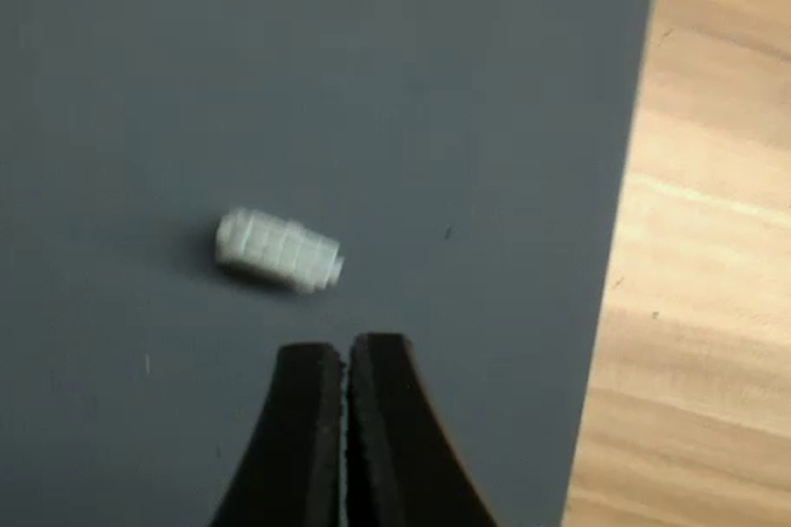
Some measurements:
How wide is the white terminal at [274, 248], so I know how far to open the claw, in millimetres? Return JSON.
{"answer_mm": 14}
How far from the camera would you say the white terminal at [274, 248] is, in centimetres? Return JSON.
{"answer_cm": 24.2}
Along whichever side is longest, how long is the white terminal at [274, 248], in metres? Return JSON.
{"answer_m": 0.030}
